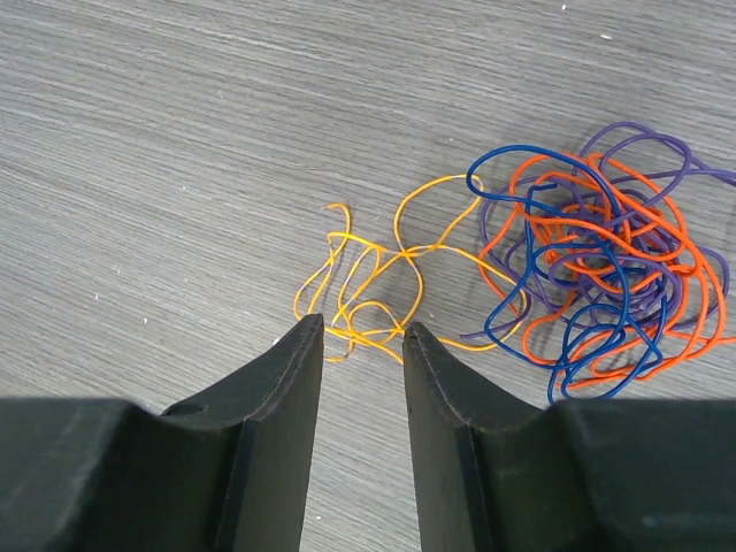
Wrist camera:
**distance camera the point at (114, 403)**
0.035 m or so.

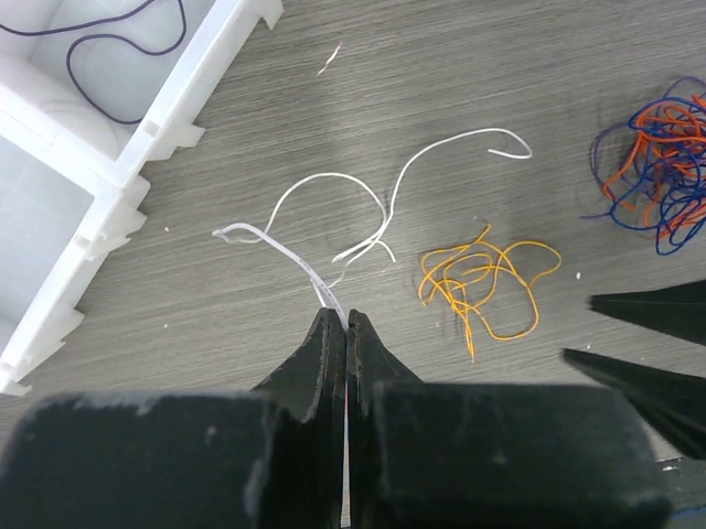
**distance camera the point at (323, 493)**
0.064 m or so.

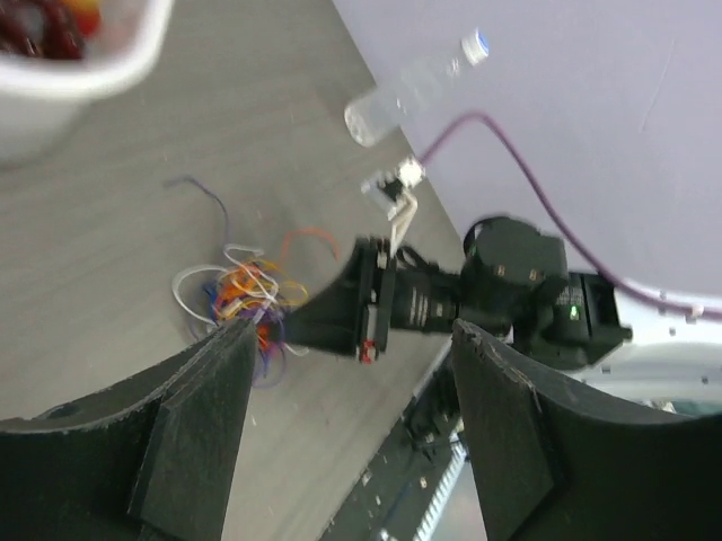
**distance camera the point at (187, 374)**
0.093 m or so.

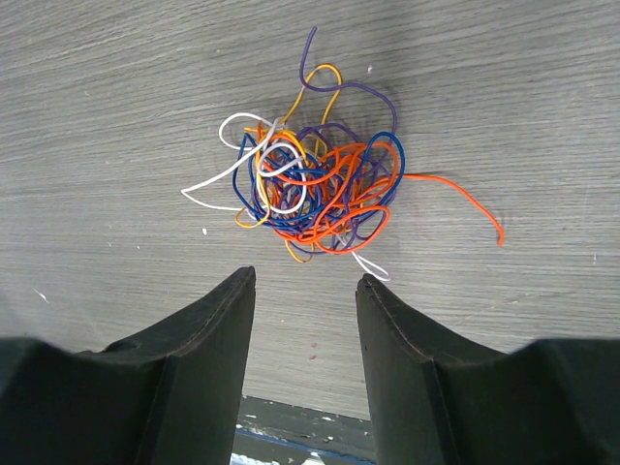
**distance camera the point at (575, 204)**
0.197 m or so.

